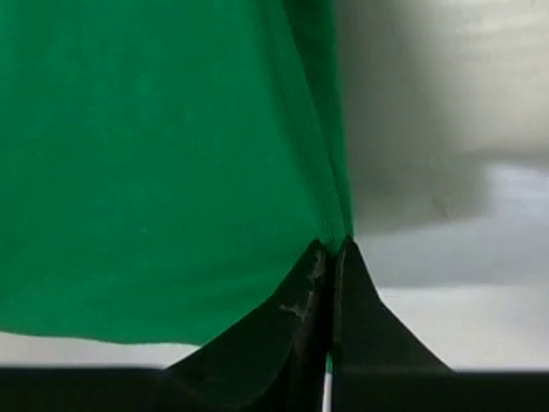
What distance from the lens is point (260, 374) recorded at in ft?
0.255

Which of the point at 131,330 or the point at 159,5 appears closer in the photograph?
the point at 159,5

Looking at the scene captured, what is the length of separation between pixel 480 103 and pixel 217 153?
73 mm

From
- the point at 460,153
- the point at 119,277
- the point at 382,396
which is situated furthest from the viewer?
the point at 119,277

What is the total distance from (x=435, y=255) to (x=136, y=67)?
0.324 ft

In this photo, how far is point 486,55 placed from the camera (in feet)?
0.461

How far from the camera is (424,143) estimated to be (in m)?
0.161

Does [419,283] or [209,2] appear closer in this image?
[209,2]

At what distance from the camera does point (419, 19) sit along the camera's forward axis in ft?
0.478

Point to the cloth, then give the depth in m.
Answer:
[65, 45], 0.199 m

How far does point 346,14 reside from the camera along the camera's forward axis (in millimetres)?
156

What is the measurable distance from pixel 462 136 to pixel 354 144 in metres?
0.031

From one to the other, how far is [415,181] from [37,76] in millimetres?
122

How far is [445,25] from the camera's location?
0.143m

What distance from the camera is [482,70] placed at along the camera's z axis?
143 mm

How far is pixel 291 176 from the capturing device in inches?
6.54

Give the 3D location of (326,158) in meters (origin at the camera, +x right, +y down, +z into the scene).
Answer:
(0.013, -0.012, 0.159)

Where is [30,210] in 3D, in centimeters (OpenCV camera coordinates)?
(-8.0, 0.1, 22.8)
